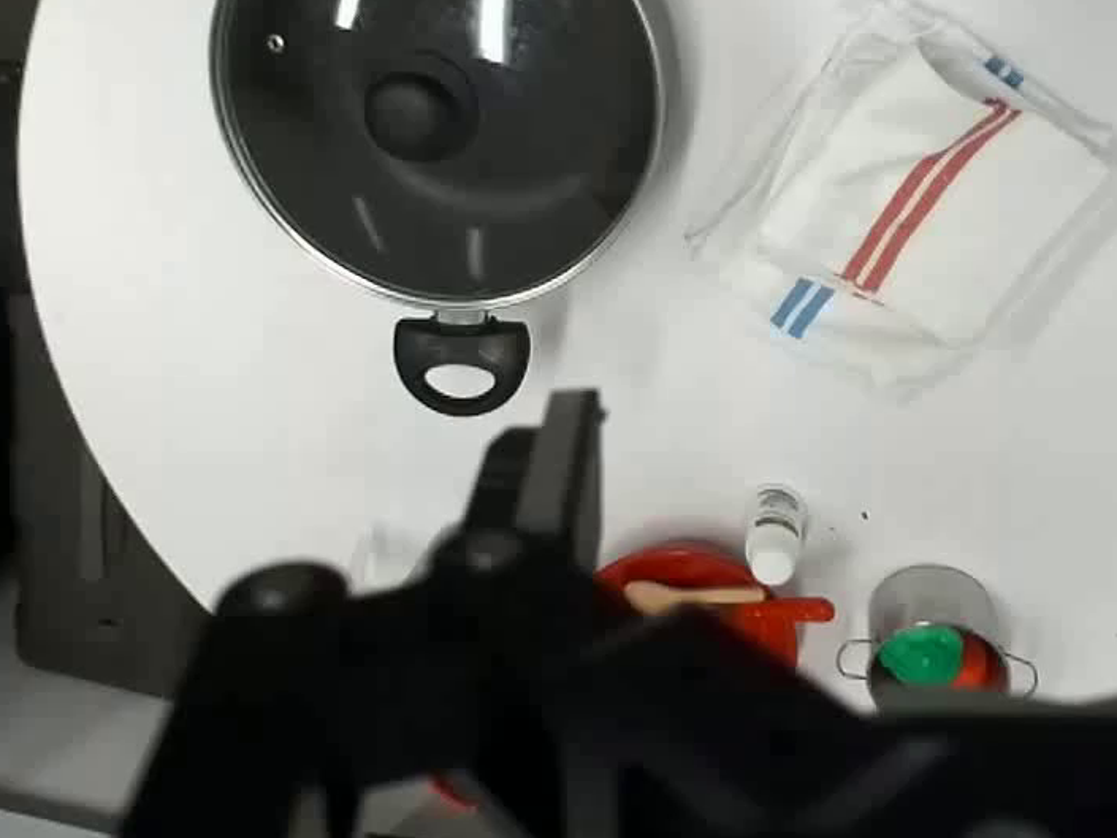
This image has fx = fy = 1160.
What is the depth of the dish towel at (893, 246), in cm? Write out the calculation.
Actual size ~ 22.0 cm
Edges: (817, 360), (1014, 67)
Size in pixels = sqrt((1014 - 817)**2 + (360 - 67)**2) = 353 px
Depth = focal length * actual size / size in pixels = 1160 * 22.0 / 353 = 72.3 cm
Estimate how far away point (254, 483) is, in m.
0.880
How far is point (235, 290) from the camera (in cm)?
81.5
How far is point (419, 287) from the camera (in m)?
0.704
